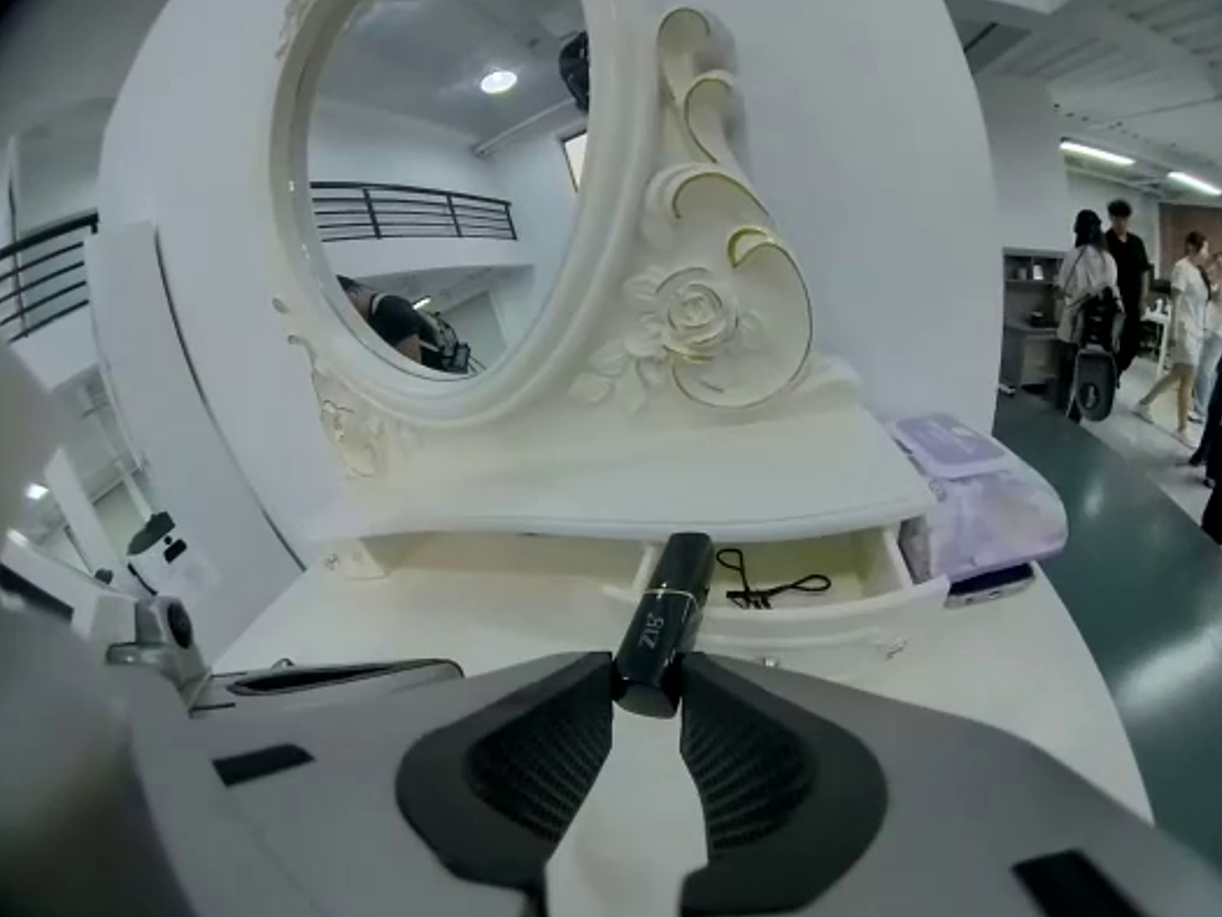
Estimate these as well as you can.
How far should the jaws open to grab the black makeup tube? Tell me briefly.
The black makeup tube: about 22 mm.
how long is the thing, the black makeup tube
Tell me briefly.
close to 67 mm
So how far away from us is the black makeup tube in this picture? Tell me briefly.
Roughly 116 mm.
